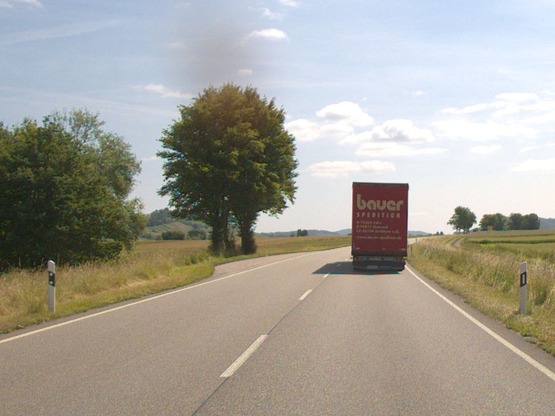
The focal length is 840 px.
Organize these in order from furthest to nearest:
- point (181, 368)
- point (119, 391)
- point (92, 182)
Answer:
1. point (92, 182)
2. point (181, 368)
3. point (119, 391)

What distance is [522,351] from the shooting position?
11.5 metres

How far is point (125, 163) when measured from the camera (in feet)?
248

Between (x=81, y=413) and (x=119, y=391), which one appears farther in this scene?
(x=119, y=391)

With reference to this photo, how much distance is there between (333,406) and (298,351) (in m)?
3.94

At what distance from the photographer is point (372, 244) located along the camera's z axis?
3719 cm

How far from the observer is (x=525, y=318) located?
15.7m

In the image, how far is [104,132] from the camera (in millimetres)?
75489

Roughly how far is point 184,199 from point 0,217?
1879cm

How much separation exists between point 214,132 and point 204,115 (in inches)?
57.4

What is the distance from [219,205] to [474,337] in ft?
173

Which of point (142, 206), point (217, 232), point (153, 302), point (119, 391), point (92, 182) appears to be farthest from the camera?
point (142, 206)

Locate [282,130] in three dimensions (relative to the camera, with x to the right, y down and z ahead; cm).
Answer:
(43, -603, 6889)

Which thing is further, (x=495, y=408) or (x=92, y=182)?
(x=92, y=182)

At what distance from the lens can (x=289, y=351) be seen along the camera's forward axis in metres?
11.5

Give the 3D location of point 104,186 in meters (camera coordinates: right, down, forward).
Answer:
(-14.93, -1.73, 75.24)

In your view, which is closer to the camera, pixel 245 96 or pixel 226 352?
pixel 226 352

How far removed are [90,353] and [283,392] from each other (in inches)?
158

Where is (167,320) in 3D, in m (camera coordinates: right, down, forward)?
(-2.07, 2.02, 16.13)

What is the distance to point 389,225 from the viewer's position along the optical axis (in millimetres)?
37126

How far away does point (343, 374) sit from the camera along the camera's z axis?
9509 mm

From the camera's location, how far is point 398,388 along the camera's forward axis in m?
8.60

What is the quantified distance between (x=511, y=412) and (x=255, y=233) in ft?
217
